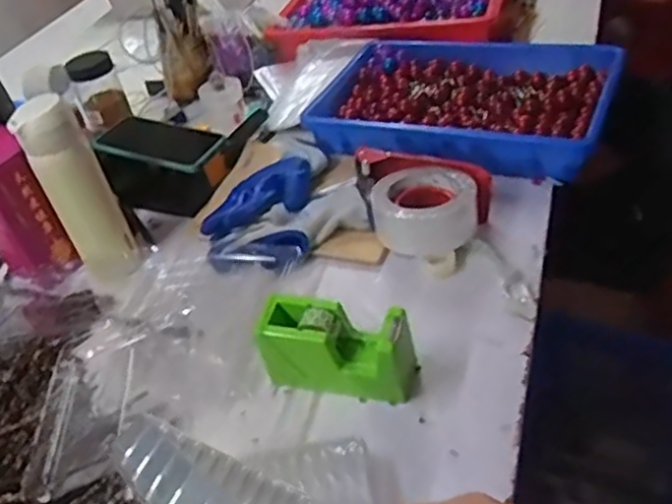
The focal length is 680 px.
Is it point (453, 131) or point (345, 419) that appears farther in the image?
point (453, 131)

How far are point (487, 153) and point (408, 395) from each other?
34.8 cm

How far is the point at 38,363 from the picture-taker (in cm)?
68.4

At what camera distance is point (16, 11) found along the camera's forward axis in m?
2.212

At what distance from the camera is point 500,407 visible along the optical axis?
57.1 cm

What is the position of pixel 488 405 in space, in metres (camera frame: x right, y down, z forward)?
(0.129, 0.130, 0.576)

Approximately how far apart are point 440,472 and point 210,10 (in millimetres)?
817

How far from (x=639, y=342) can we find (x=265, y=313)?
76.1cm

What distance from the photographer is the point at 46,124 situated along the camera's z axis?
2.197 feet

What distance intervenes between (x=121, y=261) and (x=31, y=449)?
0.827ft

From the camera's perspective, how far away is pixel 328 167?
88.4 centimetres

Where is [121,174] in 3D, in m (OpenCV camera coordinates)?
(-0.272, -0.098, 0.859)

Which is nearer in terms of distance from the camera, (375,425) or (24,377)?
(375,425)

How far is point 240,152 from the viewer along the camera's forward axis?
3.003 feet

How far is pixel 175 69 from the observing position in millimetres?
1000

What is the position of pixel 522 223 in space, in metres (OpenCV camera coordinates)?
(0.205, -0.031, 0.747)

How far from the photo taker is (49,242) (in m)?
0.770

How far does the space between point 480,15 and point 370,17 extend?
6.33 inches

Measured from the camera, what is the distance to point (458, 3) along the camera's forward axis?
1.037 metres

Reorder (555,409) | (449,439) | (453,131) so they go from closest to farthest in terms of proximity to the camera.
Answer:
(449,439) < (453,131) < (555,409)

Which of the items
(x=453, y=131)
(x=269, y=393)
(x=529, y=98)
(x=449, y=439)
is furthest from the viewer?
(x=529, y=98)

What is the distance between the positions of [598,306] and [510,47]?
60.5 cm

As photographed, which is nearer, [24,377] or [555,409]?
[24,377]
